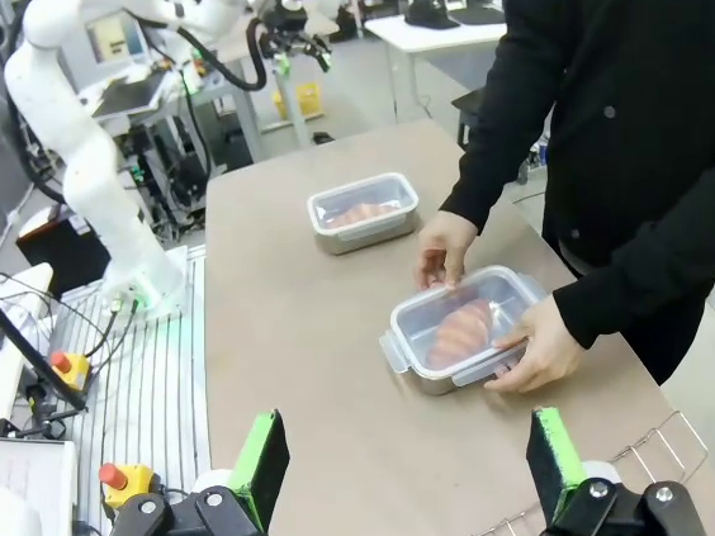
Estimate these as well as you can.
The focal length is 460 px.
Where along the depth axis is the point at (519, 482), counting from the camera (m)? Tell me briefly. Estimated at 0.464 metres.
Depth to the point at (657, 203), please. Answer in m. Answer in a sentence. It's about 0.494 metres away.
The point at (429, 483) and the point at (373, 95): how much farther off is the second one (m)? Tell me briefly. Estimated 3.053 metres.
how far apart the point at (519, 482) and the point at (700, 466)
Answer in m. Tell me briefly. Just about 0.237 metres.
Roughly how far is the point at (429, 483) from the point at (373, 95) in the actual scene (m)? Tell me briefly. About 3.464 metres apart.
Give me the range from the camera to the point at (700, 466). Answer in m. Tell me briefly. Depth: 0.410 metres.
